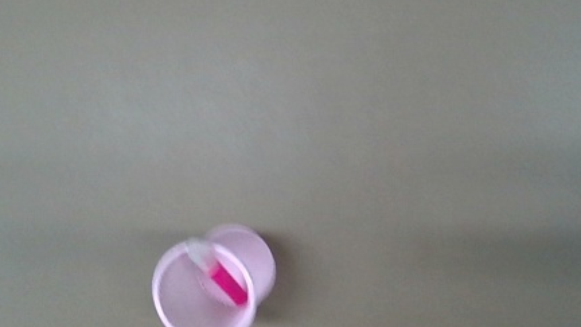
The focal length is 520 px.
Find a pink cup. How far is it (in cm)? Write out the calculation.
Location: (194, 307)
Endpoints: (159, 313), (273, 265)
Apparent span = √((273 - 159)² + (313 - 265)²) = 124 px
Physical span ≈ 11.8 cm
Depth = focal length · physical span / apparent span = 520 · 11.8 / 124 = 49.5 cm
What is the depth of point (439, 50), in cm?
47.8
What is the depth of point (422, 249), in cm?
49.3
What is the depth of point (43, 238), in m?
0.57
